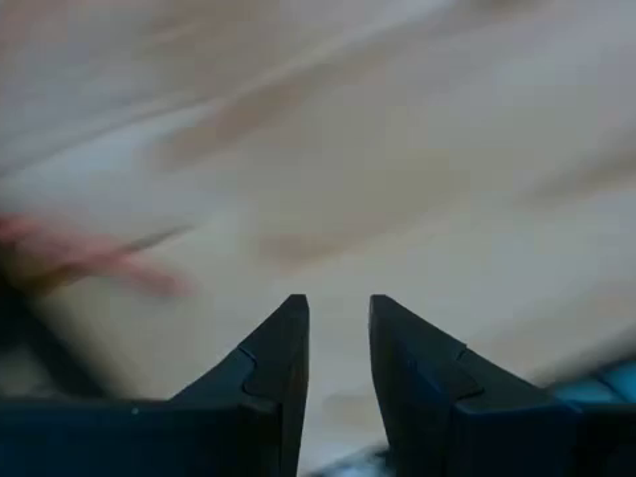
Q: Along the viewing direction, how far away is the point at (334,163)?
[A] 0.11m
[B] 0.20m
A: B
Q: Along the viewing direction, how far away is the point at (88,338)?
[A] 0.22m
[B] 0.40m
[C] 0.12m
[D] 0.07m
A: A
Q: Along the viewing direction, how far away is the point at (410,73)?
[A] 0.10m
[B] 0.19m
A: B
Q: Along the viewing direction, how far away is the point at (286,282)?
[A] 0.23m
[B] 0.48m
[C] 1.02m
[D] 2.16m
A: A
Q: Along the viewing direction, how far away is the point at (561,327)?
[A] 0.07m
[B] 0.04m
[C] 0.26m
[D] 0.14m
A: C
Q: Along the viewing direction, how far away is the point at (102,86)?
[A] 0.44m
[B] 0.12m
[C] 0.28m
[D] 0.18m
A: D
Q: Judging from the image, how far is the point at (88,338) from the point at (102,86)?
[A] 0.24m
[B] 0.13m
[C] 0.46m
[D] 0.07m
A: B
Q: How far is the point at (81,224) from me, looking through this camera?
[A] 0.20m
[B] 0.66m
[C] 0.36m
A: A
